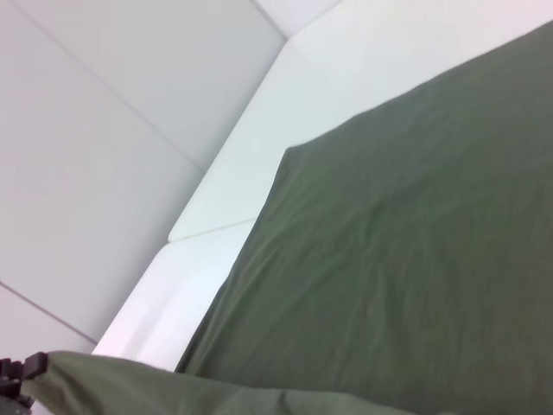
Find the depth of point (x=361, y=80).
1) 455 millimeters 2) 772 millimeters
2) 772 millimeters
Camera-to-point (x=472, y=42) range?
1) 152 millimeters 2) 601 millimeters 3) 1193 millimeters 4) 303 millimeters
2) 601 millimeters
How much more depth does point (x=167, y=73) have than point (x=422, y=73)?
1) 994 millimeters 2) 258 millimeters 3) 404 millimeters 4) 634 millimeters
3) 404 millimeters
For my depth test, please say which of point (x=93, y=311) and point (x=346, y=154) is the farther object.
1) point (x=346, y=154) 2) point (x=93, y=311)
2) point (x=93, y=311)
If I'm looking through this camera, how far away is point (x=320, y=35)?
1) 1898 millimeters 2) 609 millimeters 3) 1075 millimeters
3) 1075 millimeters
distance point (x=346, y=154) and point (x=422, y=73)
1) 134 millimeters 2) 79 millimeters 3) 27 millimeters 4) 46 millimeters
1) 134 millimeters
